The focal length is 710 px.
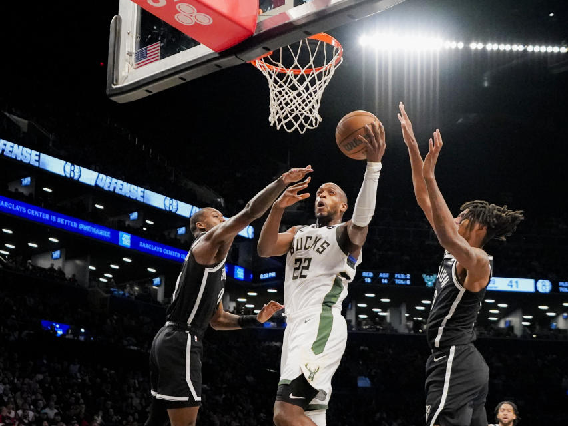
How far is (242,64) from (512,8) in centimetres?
873

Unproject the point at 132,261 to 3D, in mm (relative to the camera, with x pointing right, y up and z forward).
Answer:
(-6898, -2234, 32559)

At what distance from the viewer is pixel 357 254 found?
17.0 feet

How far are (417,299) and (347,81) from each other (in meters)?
14.0

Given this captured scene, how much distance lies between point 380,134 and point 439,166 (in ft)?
99.9

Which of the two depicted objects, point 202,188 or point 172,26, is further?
point 202,188

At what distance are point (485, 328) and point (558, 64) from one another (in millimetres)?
14895

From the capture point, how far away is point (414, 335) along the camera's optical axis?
3196 centimetres

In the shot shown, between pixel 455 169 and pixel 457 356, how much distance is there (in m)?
30.4

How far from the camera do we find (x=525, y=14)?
21.8 metres

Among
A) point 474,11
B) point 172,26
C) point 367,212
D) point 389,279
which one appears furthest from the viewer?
point 389,279

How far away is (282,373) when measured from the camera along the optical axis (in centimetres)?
468

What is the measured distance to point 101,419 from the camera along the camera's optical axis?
16865mm

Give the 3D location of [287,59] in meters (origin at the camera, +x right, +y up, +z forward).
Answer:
(0.05, 1.99, 9.28)

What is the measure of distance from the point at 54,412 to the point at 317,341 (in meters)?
12.4

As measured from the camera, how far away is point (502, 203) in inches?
1403

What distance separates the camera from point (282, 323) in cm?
3188

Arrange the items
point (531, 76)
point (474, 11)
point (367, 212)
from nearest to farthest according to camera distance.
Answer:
point (367, 212) → point (474, 11) → point (531, 76)

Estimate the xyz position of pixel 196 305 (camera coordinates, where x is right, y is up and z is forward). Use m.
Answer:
(-0.67, -0.71, 5.47)

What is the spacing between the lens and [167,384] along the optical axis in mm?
5179

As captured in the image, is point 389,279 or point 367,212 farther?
point 389,279

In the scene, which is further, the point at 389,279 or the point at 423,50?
the point at 389,279

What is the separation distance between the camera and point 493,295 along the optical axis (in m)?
33.4
